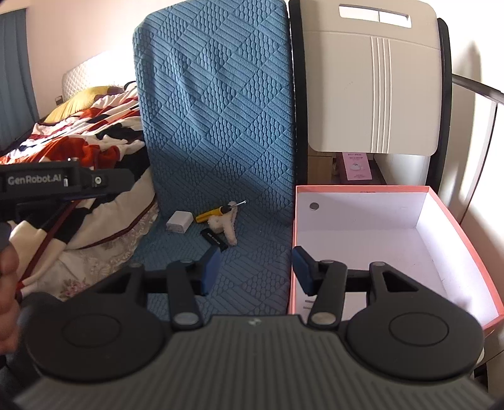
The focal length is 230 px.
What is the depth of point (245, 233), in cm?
52.4
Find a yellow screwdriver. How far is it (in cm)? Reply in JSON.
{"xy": [217, 213], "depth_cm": 52.6}
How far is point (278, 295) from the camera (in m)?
0.38
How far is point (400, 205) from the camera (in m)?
0.44
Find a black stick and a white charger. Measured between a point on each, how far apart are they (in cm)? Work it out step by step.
Black stick: at (215, 239), depth ≈ 50.5 cm
White charger: at (180, 222), depth ≈ 53.8 cm
Gap across the image ≈ 9.8 cm
Depth gap = 53.8 - 50.5 = 3.3 cm
Straight-line distance = √(gap across the image² + depth gap²) = √(9.8² + 3.3²) = 10.3 cm
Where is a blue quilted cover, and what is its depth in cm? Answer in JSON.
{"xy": [214, 104], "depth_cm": 44.5}
